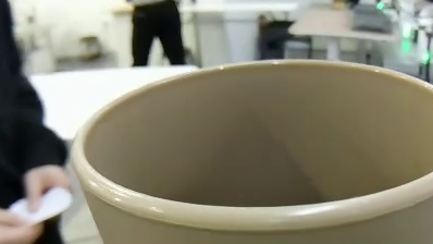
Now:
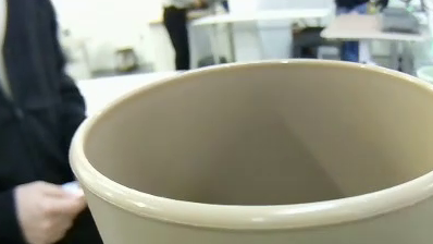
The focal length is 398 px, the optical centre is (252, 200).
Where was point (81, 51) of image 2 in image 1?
[44, 39]
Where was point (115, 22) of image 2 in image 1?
[80, 9]
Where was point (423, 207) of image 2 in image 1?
on the gripper
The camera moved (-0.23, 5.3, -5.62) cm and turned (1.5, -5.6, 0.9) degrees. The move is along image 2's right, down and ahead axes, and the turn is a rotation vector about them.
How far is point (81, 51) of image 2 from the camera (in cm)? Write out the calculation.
In image 1: (44, 39)
Lens distortion: too large to triangulate
Depth by eye ≈ 469.1 cm
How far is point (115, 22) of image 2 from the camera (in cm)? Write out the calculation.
In image 1: (80, 9)
Lens distortion: too large to triangulate
Depth by eye ≈ 457.6 cm
